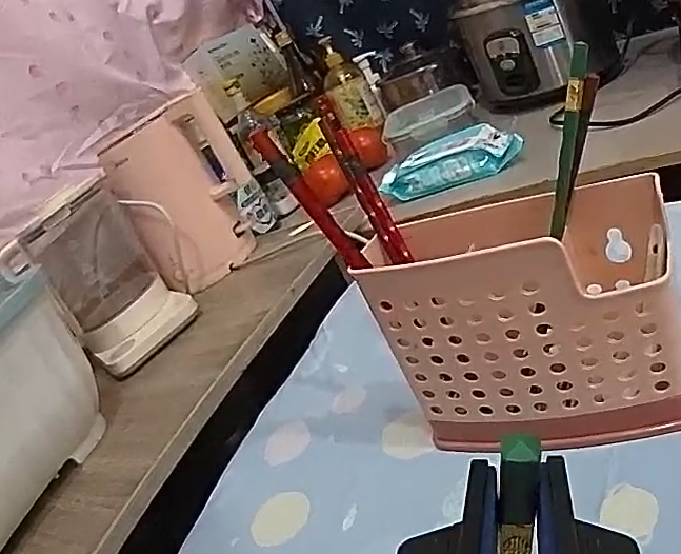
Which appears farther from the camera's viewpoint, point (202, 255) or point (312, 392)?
point (202, 255)

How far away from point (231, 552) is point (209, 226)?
0.521 metres

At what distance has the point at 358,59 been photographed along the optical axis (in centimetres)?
132.8

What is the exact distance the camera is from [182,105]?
2.763 feet

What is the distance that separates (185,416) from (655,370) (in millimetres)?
420

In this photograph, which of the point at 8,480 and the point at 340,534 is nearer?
the point at 340,534

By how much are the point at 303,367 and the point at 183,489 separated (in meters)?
0.170

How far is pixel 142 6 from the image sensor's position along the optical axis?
1160 millimetres

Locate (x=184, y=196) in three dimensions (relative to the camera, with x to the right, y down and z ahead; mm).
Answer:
(-215, -109, 870)

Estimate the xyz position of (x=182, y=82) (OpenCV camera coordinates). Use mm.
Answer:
(-337, -389, 1270)

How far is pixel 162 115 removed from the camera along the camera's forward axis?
848 millimetres

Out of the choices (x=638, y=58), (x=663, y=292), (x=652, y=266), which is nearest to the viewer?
(x=663, y=292)

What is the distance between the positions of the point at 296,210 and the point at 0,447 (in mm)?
703

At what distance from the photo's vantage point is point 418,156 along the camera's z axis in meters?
0.904

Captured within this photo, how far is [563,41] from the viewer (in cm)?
92.8

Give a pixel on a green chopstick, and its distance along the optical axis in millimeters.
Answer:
(516, 540), 107 millimeters

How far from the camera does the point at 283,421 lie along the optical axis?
57.1cm

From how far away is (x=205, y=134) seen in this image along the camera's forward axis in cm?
85.2
